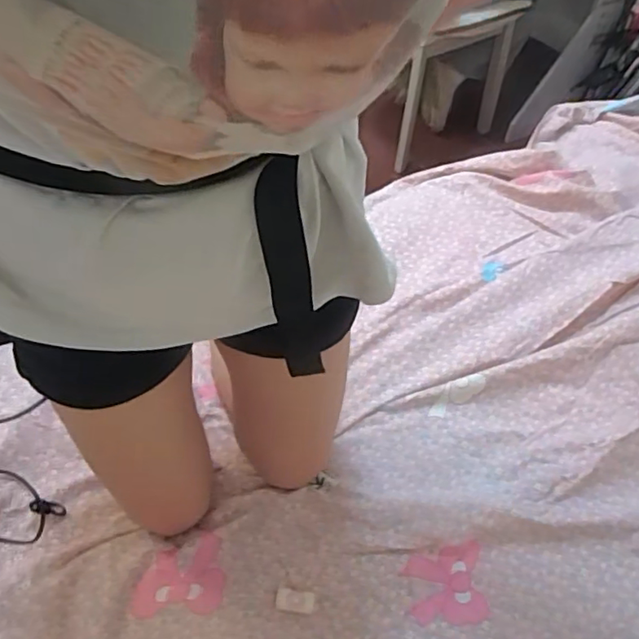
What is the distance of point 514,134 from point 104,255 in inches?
81.09

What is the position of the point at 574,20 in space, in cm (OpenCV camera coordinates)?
(85.8, -99.4, 204.3)

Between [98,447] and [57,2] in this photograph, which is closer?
[57,2]

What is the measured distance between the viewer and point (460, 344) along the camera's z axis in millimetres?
922

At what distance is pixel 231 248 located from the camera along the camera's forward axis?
395mm

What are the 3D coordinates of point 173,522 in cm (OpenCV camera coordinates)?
(-18.0, 25.0, 67.0)

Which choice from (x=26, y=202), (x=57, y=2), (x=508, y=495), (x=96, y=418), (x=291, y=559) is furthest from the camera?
(x=508, y=495)

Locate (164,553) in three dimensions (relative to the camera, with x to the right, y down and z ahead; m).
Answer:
(-0.198, 0.301, 0.693)

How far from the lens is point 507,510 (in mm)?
722

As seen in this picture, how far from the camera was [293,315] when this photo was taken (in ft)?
1.404

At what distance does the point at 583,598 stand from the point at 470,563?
139mm

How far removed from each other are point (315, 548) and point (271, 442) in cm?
15.1

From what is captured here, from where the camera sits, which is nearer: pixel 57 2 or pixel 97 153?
pixel 57 2

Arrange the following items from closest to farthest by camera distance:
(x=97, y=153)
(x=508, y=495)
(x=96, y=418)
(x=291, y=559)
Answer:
1. (x=97, y=153)
2. (x=96, y=418)
3. (x=291, y=559)
4. (x=508, y=495)

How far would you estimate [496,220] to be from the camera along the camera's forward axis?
1.110 metres

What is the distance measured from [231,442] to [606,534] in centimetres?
52.0

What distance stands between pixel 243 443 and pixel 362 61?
576mm

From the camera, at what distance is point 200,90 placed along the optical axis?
0.227 metres

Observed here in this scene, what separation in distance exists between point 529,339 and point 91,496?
70.5 centimetres

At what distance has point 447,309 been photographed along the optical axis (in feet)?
3.166

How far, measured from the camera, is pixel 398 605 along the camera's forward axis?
660 mm

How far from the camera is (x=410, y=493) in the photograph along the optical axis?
2.526 feet

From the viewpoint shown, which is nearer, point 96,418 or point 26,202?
point 26,202
